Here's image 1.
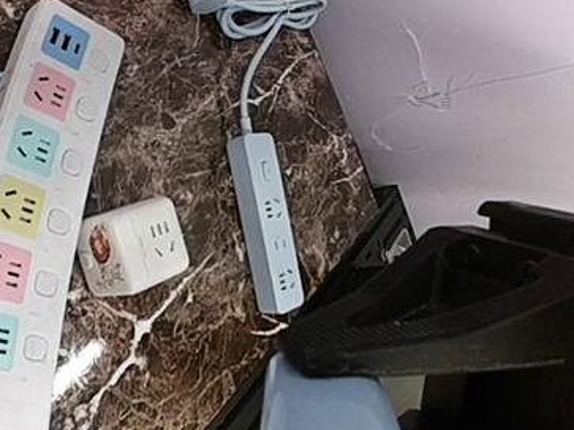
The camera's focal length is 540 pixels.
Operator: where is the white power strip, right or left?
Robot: Left
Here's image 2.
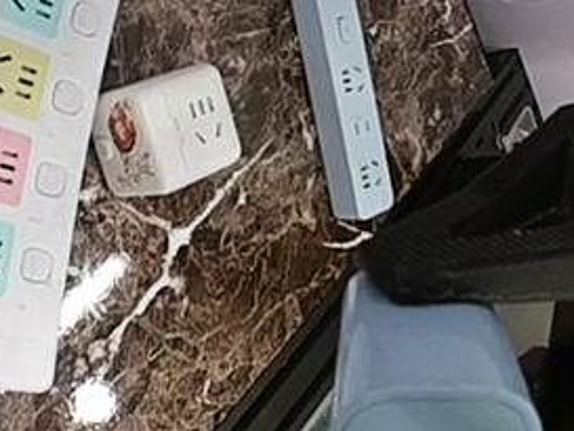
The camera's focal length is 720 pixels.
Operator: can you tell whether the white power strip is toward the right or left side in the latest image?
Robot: Left
